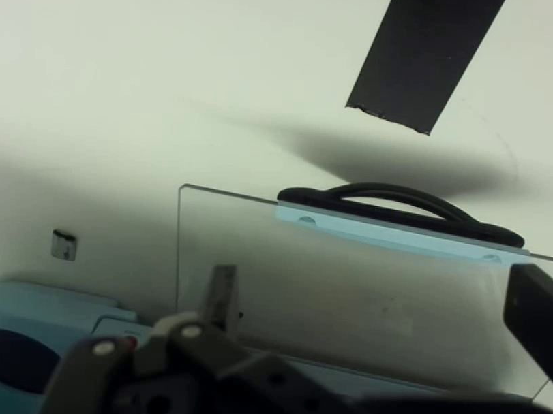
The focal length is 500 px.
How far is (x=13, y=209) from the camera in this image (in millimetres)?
359

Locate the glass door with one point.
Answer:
(374, 305)

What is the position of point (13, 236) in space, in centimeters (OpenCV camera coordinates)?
(-19.8, 2.2, 37.4)

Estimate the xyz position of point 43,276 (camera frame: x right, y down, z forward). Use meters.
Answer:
(-0.185, 0.056, 0.395)

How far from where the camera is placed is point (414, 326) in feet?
1.19

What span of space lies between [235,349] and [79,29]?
0.766 ft

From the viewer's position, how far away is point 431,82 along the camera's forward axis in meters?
0.27

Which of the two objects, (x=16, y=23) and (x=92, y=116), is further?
(x=92, y=116)

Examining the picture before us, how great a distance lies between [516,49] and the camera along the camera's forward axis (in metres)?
0.25

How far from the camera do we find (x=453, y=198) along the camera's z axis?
30.4 cm

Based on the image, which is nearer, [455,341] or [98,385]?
[98,385]

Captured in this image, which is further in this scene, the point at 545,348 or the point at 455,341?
the point at 455,341

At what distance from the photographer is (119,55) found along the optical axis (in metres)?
0.28

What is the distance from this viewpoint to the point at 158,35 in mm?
271

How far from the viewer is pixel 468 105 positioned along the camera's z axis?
0.27 m

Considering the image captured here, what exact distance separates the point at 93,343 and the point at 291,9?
201 millimetres

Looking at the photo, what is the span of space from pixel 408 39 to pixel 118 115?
17.1 cm

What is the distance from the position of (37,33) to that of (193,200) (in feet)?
0.42
